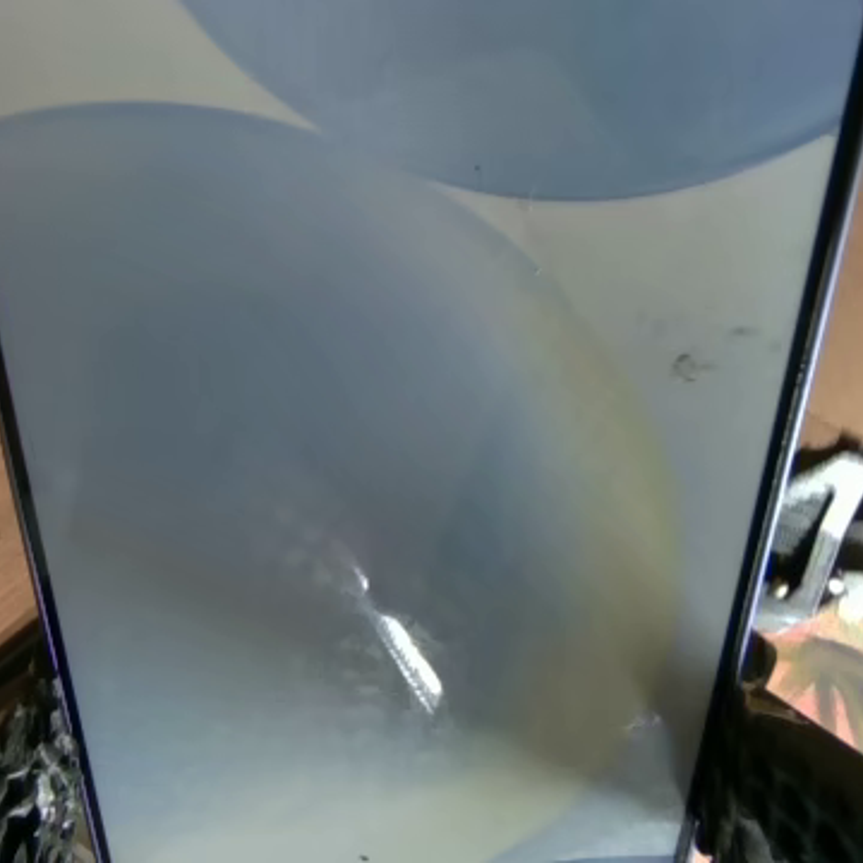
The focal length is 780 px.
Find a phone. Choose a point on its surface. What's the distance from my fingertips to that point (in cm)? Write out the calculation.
Where the fingertips would meet: at (392, 708), depth ≈ 9.5 cm
Phone: at (401, 248), depth ≈ 6.7 cm
Ahead = object depth - fingertip depth = 6.7 - 9.5 = -2.8 cm
Right of the fingertips ≈ 0.1 cm
Down from the fingertips ≈ -5.0 cm
Distance = sqrt(ahead^2 + right^2 + down^2) = sqrt((-2.8)^2 + 0.1^2 + (-5.0)^2) = 5.7 cm
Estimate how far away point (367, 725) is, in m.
0.090
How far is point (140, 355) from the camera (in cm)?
7.2
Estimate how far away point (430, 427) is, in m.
0.075
